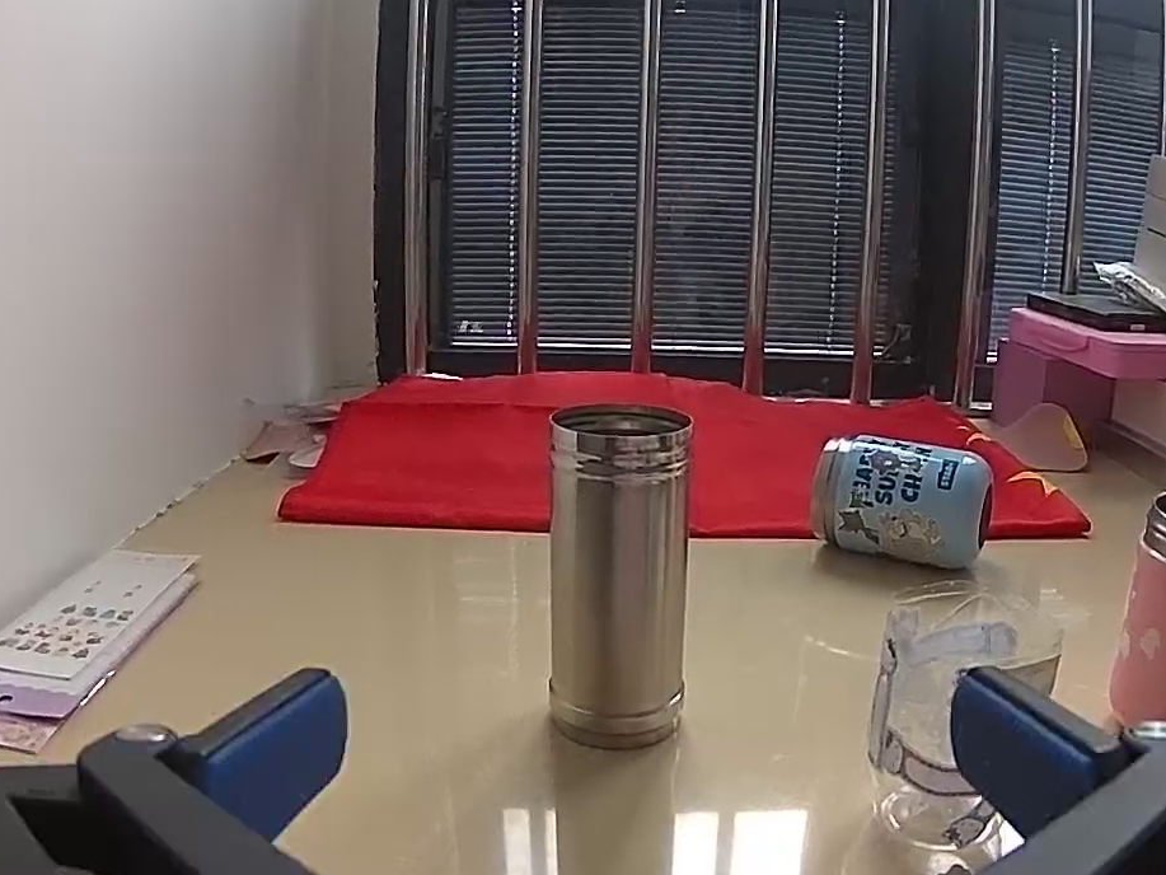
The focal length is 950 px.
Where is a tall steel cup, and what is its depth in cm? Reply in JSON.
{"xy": [618, 572], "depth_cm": 40.6}
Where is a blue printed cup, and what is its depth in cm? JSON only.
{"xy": [900, 500], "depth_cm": 61.9}
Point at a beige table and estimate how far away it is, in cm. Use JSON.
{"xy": [429, 814], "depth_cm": 36.8}
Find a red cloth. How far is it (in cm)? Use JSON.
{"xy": [453, 459], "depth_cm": 79.8}
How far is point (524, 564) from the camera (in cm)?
63.8
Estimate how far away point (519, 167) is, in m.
1.036
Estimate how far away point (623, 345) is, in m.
1.132
